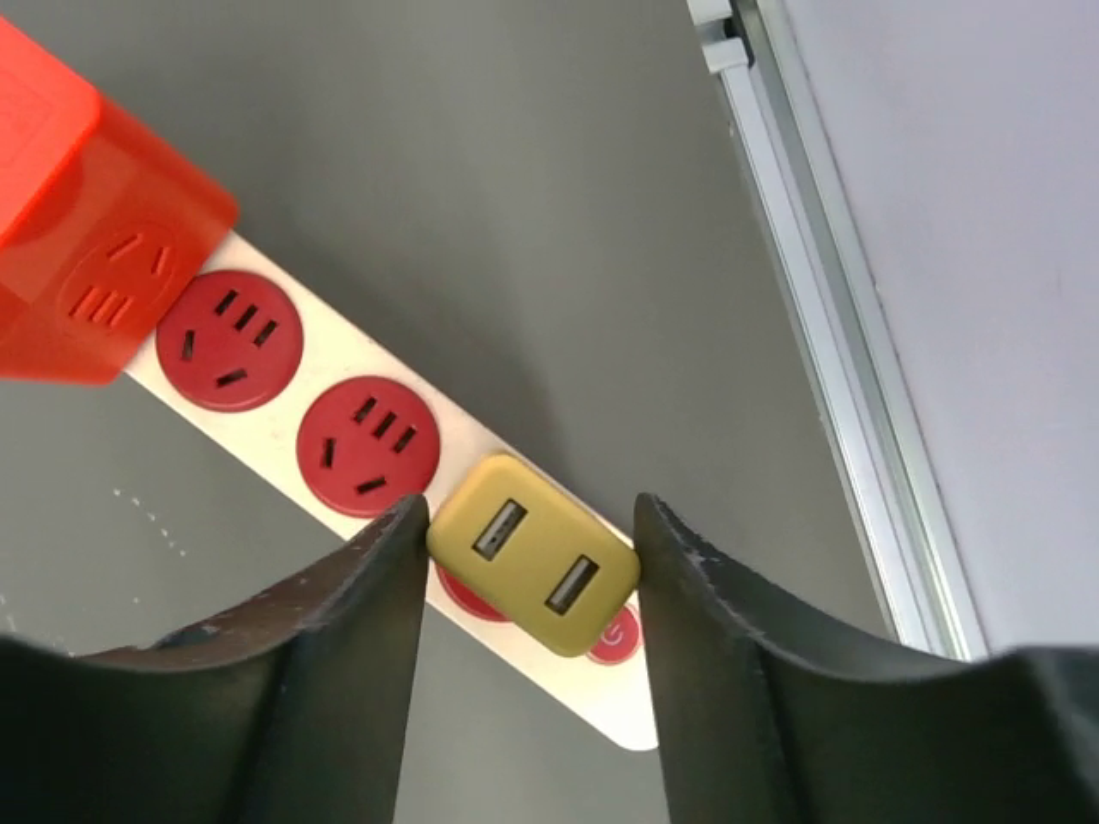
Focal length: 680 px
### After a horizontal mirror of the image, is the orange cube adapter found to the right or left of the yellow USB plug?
right

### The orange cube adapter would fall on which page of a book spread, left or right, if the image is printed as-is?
left

